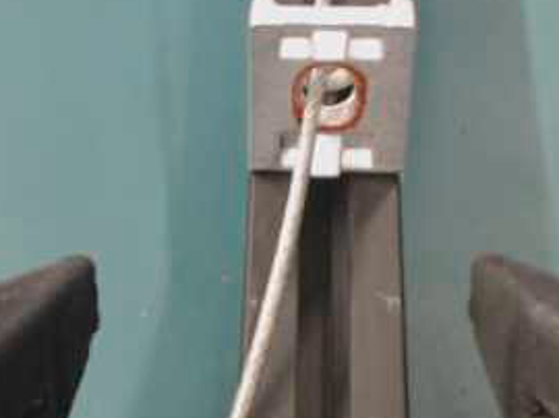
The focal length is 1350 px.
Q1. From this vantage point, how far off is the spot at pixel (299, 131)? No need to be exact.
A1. about 0.17 m

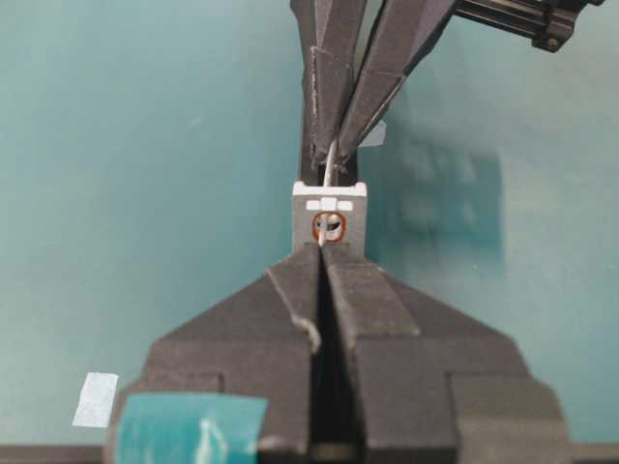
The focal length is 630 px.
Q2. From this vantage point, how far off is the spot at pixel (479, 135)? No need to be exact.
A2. about 0.27 m

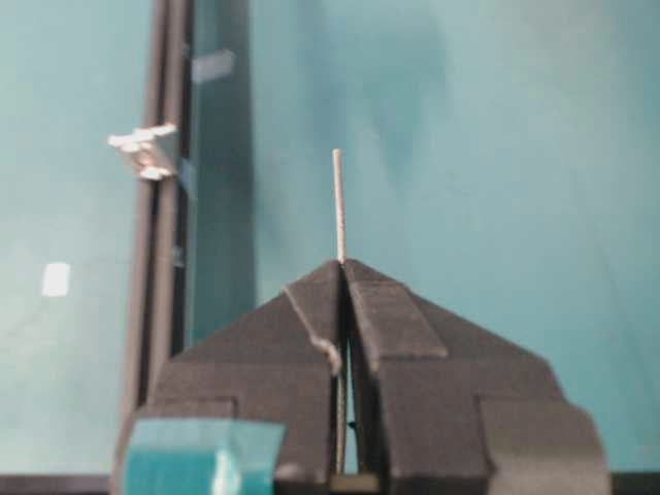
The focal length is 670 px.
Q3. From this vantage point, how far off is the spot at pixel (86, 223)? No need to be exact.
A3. about 0.36 m

